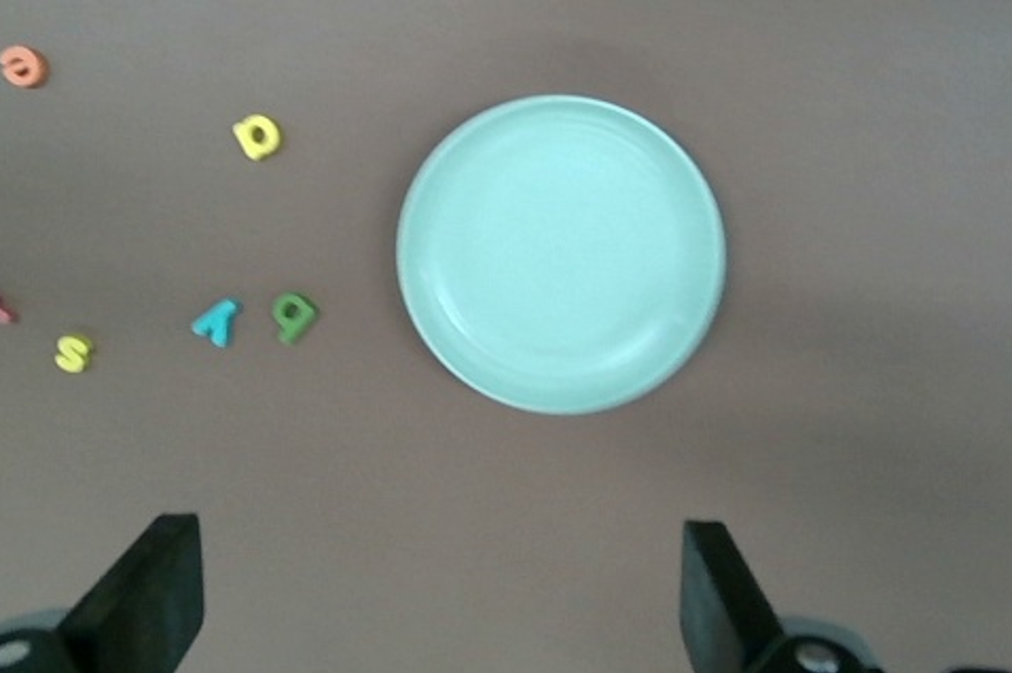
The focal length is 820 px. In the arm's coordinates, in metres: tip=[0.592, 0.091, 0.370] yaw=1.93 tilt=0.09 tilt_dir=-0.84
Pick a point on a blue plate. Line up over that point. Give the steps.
Blue plate: at (562, 227)
Going straight down, the gripper lands at: (529, 247)
Offset right in the picture ~ 0.021 m
Offset up in the picture ~ 0.013 m
Picture right, in the arm's axes = (cos(yaw), sin(yaw)) = (cos(1.93), sin(1.93)) = (-0.352, 0.936)
Picture up, in the arm's axes = (-sin(yaw), cos(yaw)) = (-0.936, -0.352)
Move = offset right * picture right + offset up * picture up = 0.021 * (-0.352, 0.936) + 0.013 * (-0.936, -0.352) = (-0.020, 0.015) m
Goal = tip + move = (0.592, 0.091) + (-0.020, 0.015) = (0.572, 0.106) m
Distance to move = sqrt((-0.020)**2 + 0.015**2) = 0.025 m
Lined up before the move (within 0.02 m)? 0.025 >= 0.02, so no
